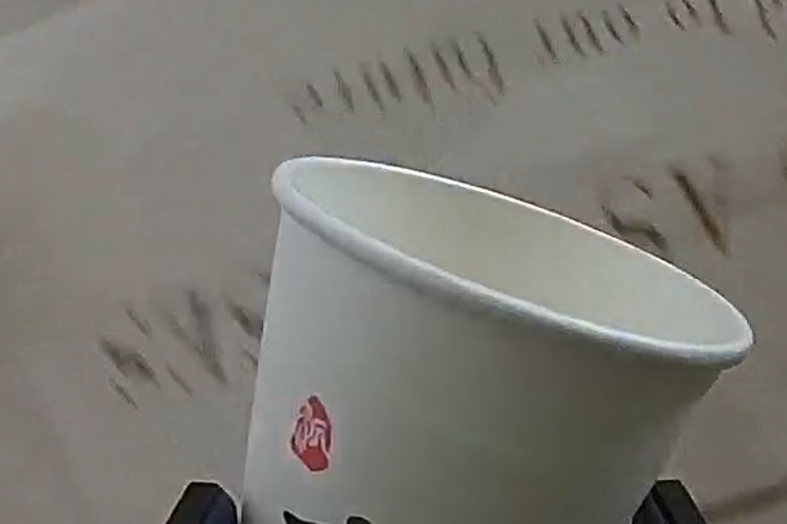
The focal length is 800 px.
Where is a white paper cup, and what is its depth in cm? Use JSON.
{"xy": [479, 381], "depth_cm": 8.3}
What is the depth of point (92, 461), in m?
0.237
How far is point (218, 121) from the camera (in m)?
0.246
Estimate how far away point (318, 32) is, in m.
0.247
